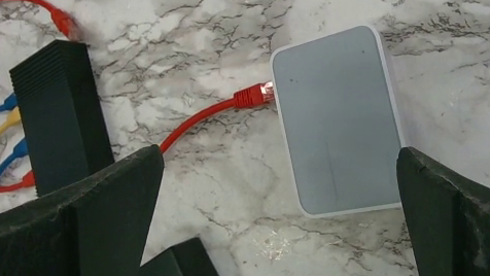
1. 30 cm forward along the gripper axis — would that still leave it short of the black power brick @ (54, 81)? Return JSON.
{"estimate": false}
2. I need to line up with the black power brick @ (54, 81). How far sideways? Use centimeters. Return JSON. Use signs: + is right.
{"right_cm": -18.6}
